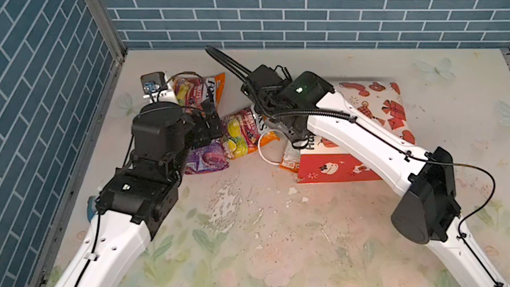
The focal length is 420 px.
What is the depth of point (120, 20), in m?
1.21
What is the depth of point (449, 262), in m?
0.64
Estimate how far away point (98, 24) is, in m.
1.18
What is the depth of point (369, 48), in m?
1.28
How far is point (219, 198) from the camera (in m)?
0.95
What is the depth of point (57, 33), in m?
0.99
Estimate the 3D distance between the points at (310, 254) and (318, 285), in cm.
6.4
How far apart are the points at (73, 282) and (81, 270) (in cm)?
1.3
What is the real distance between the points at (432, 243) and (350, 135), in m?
0.20
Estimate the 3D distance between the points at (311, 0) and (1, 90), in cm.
73.5
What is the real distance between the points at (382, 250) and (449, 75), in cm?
56.1
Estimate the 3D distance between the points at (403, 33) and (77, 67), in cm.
90.1
